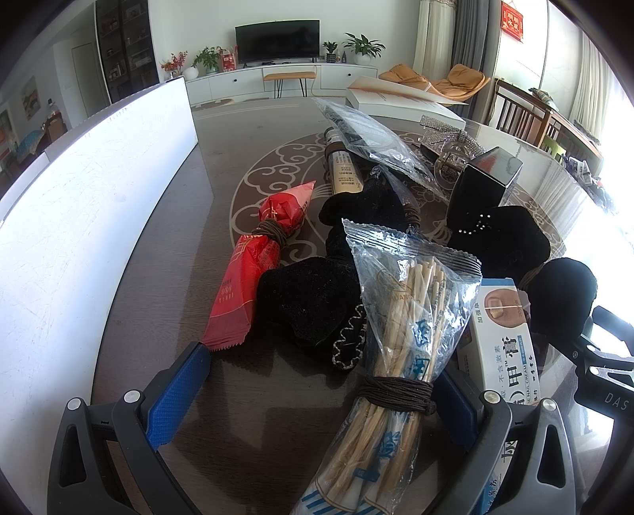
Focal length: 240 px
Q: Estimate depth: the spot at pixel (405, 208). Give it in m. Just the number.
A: 0.134
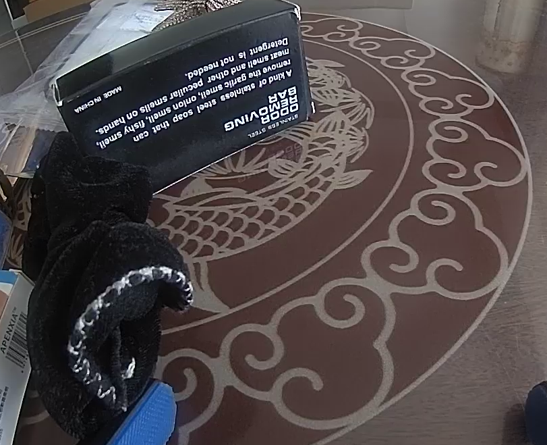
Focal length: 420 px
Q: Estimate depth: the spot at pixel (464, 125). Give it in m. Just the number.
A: 0.183
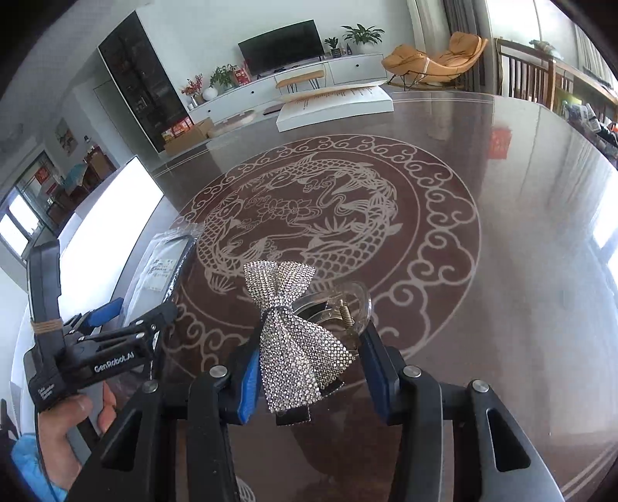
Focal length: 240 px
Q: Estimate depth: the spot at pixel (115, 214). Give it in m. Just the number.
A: 0.268
